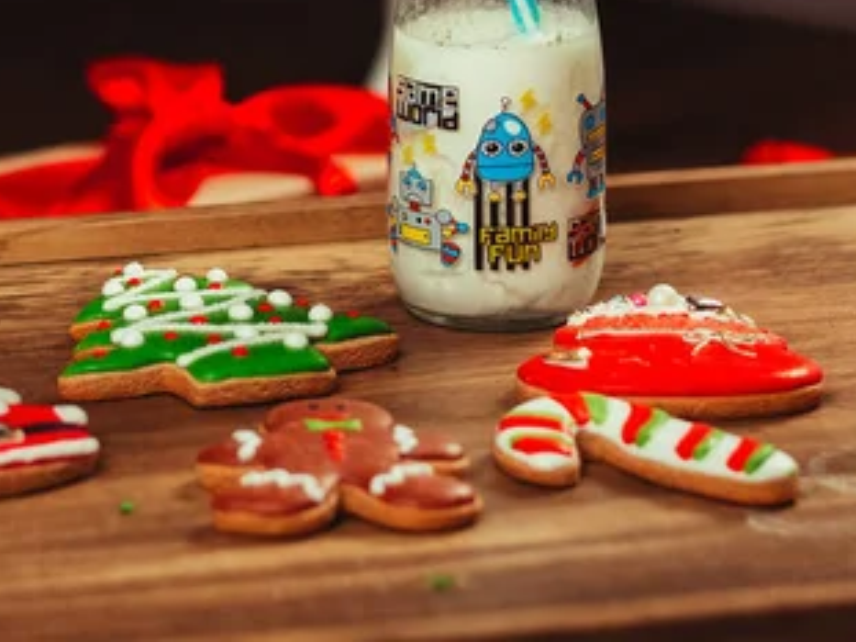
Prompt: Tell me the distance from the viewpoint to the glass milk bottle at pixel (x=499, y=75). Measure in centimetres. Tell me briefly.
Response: Roughly 85.0 centimetres.

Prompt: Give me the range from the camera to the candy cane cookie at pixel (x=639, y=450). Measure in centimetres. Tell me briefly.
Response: 78.9 centimetres or so.

